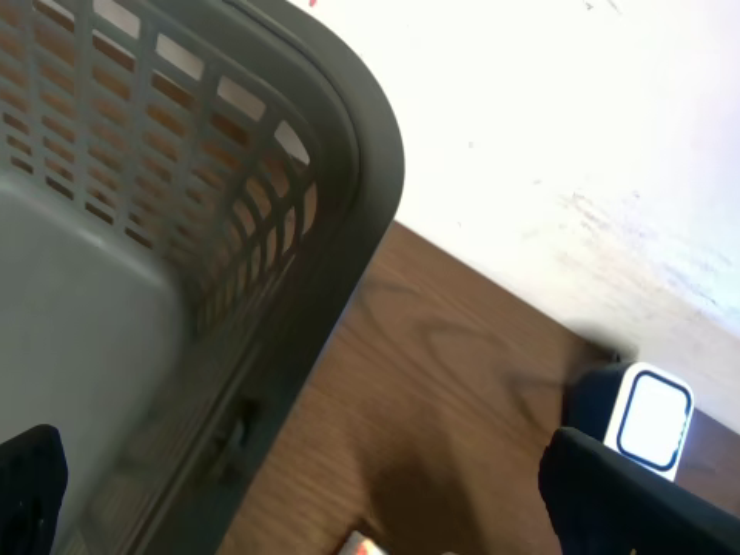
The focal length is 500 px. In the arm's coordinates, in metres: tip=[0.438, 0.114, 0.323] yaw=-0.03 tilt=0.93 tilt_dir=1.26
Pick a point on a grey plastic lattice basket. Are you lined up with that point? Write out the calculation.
Grey plastic lattice basket: pixel (102, 178)
Where the gripper would land, going straight down: (225, 470)
Error right in the picture ≈ -0.062 m
Error up in the picture ≈ 0.203 m
Picture right, in the arm's axes = (cos(yaw), sin(yaw)) = (cos(-0.03), sin(-0.03)) = (1.000, -0.030)
Picture up, in the arm's axes = (-sin(yaw), cos(yaw)) = (0.030, 1.000)
Move = error right × picture right + error up × picture up = -0.062 × (1.000, -0.030) + 0.203 × (0.030, 1.000) = (-0.056, 0.205) m
Goal = tip + move = (0.438, 0.114) + (-0.056, 0.205) = (0.382, 0.319) m
Length of the move = √((-0.056)² + 0.205²) = 0.213 m
Lined up (within 0.02 m)? 0.213 ≥ 0.02, so no
